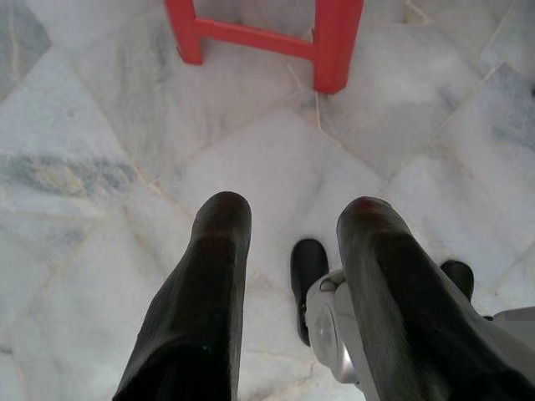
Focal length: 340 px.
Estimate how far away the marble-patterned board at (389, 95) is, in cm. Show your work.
True span ~ 30.5 cm
Edges: (348, 150), (439, 30)
Span in pixels = sqrt((439 - 348)**2 + (150 - 30)**2) = 151 px
Depth = focal length * true span / span in pixels = 340 * 30.5 / 151 = 68.7 cm
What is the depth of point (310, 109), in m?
0.67
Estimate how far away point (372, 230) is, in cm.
8.1
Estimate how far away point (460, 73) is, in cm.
66.6
